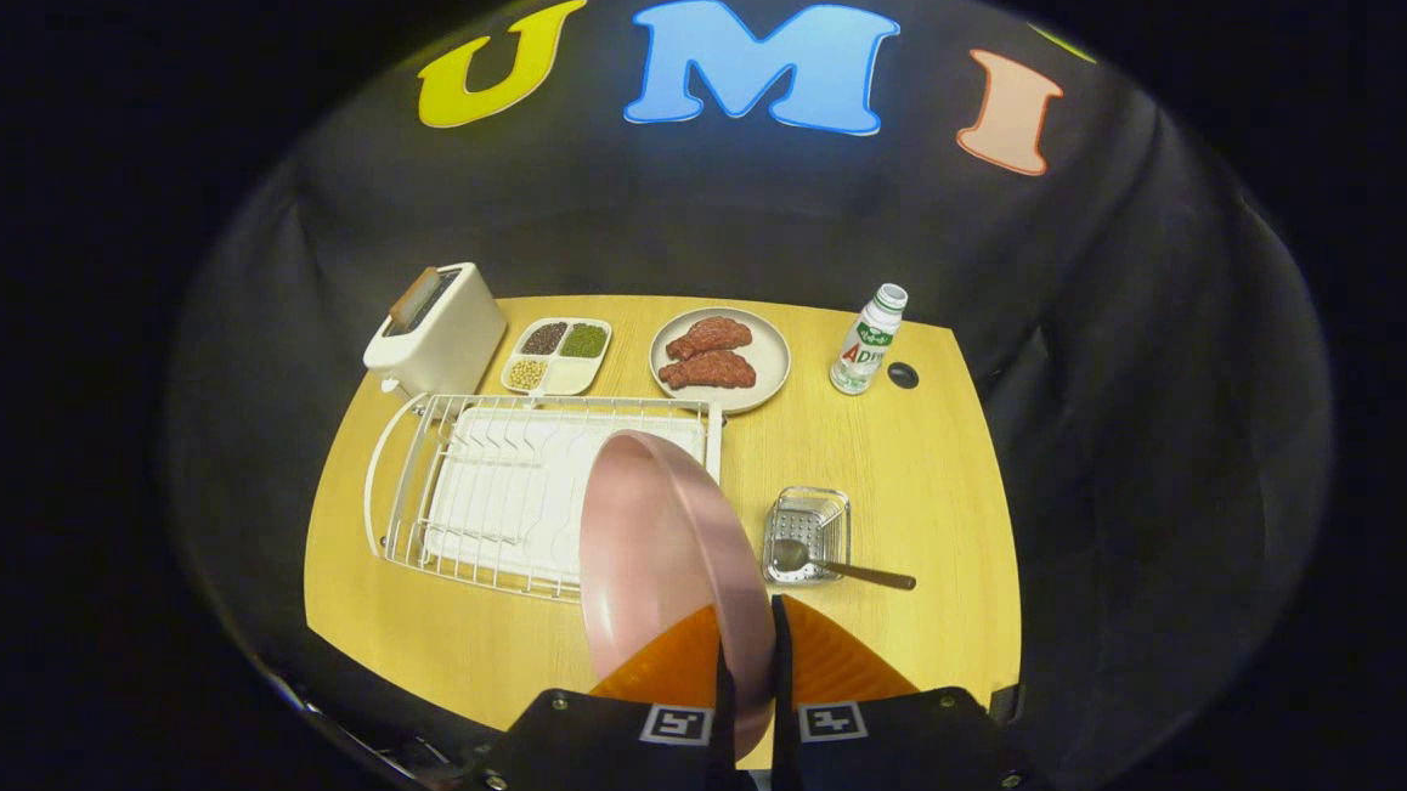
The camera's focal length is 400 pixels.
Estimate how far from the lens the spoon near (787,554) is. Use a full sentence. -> In this image, the depth of the spoon near (787,554) is roughly 0.393 meters.
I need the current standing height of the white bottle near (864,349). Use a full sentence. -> In this pose, the height of the white bottle near (864,349) is 0.193 meters.
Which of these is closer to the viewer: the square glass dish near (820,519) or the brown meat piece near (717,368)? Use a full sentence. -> Of the brown meat piece near (717,368) and the square glass dish near (820,519), the one nearer the lens is the square glass dish.
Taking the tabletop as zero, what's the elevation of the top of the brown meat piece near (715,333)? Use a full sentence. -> The top of the brown meat piece near (715,333) is 0.024 meters above the tabletop.
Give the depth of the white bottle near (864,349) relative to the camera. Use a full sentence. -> The distance from the camera to the white bottle near (864,349) comes out to 0.470 meters.
